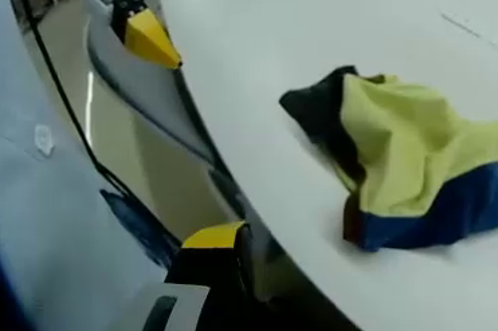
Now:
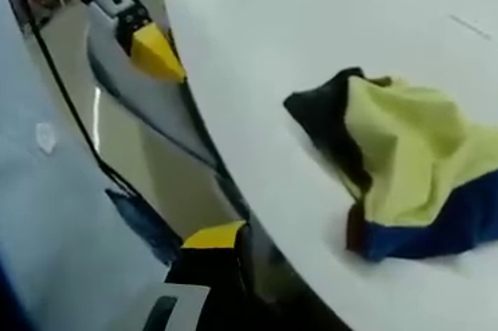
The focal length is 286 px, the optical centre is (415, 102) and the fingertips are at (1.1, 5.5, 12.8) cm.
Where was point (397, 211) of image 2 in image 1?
[392, 201]
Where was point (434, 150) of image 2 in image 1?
[426, 144]
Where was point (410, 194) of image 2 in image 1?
[403, 186]
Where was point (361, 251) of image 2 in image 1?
[357, 241]
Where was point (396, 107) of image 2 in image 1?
[390, 104]
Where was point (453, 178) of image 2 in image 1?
[445, 171]
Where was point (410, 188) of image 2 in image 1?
[403, 180]
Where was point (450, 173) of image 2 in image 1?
[442, 166]
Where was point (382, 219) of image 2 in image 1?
[377, 210]
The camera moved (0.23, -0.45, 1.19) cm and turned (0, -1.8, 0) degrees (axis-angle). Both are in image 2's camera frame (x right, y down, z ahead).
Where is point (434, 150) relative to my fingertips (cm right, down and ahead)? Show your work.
Same point in image 1: (426, 144)
Lens distortion: small
Corrected for the turn = (426, 144) rotated by (0, 1.8, 0) degrees = (435, 144)
Disparity in y = 144 − 150 = -6 px, too small to triangulate
Depth ≈ 32.3 cm
Right of the camera = (x − centre x) × depth / focal length = (434 − 415) × 32.3 / 286 = 2.1 cm
Down from the camera = (y − centre y) × depth / focal length = (150 − 102) × 32.3 / 286 = 5.4 cm
Offset = (right, down, depth) − fingertips = (2.1, 5.4, 32.3) − (1.1, 5.5, 12.8) = (1.0, -0.1, 19.5) cm
Between the fingers? no
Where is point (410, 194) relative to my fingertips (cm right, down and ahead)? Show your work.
Same point in image 1: (403, 186)
Lens distortion: small
Corrected for the turn = (403, 186) rotated by (0, 1.8, 0) degrees = (412, 186)
Disparity in y = 186 − 194 = -8 px, too small to triangulate
Depth ≈ 24.4 cm
Right of the camera ≈ -0.5 cm
Down from the camera ≈ 8.2 cm
Offset = (right, down, depth) − fingertips = (-0.5, 8.2, 24.4) − (1.1, 5.5, 12.8) = (-1.6, 2.7, 11.6) cm
Between the fingers? no
